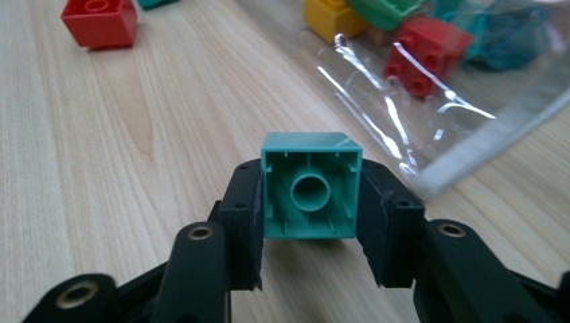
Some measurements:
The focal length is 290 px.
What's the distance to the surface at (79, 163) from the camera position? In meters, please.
Close to 0.136 m.
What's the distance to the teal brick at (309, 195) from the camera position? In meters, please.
Close to 0.094 m.
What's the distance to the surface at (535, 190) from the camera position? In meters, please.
Close to 0.130 m.
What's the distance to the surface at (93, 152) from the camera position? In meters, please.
Close to 0.139 m.
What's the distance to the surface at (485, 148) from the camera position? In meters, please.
Close to 0.113 m.
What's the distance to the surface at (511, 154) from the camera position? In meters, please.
Close to 0.141 m.
